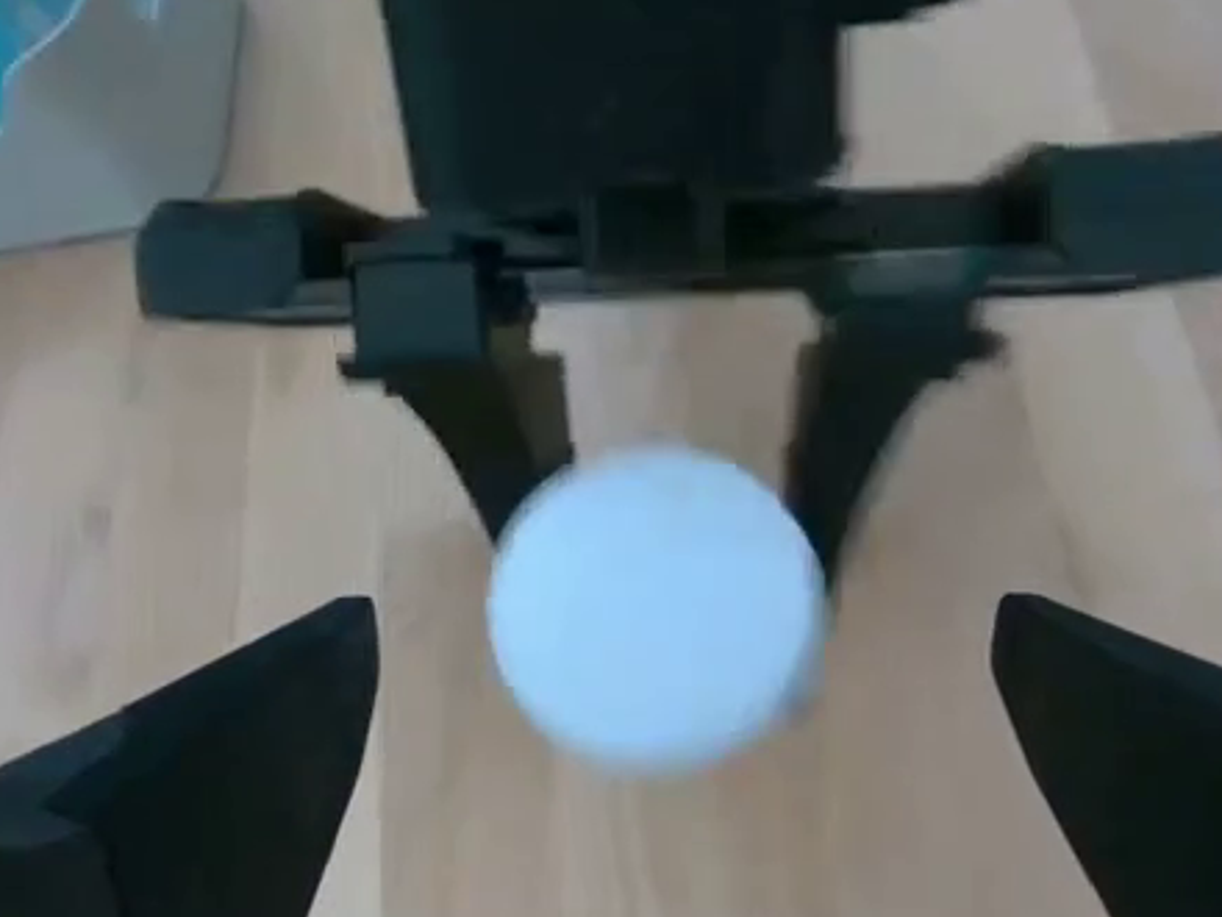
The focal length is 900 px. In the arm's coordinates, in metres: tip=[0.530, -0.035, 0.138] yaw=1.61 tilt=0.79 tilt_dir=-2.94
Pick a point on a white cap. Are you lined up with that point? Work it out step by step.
White cap: pixel (654, 604)
Going straight down, the gripper lands at: (698, 657)
Offset right in the picture ≈ -0.006 m
Offset up in the picture ≈ 0.007 m
Picture right, in the arm's axes = (cos(yaw), sin(yaw)) = (cos(1.61), sin(1.61)) = (-0.039, 0.999)
Picture up, in the arm's axes = (-sin(yaw), cos(yaw)) = (-0.999, -0.039)
Move = offset right × picture right + offset up × picture up = -0.006 × (-0.039, 0.999) + 0.007 × (-0.999, -0.039) = (-0.007, -0.006) m
Target = tip + move = (0.530, -0.035) + (-0.007, -0.006) = (0.523, -0.041) m
Length of the move = √((-0.007)² + (-0.006)²) = 0.009 m
Lined up (within 0.02 m)? 0.009 < 0.02, so yes
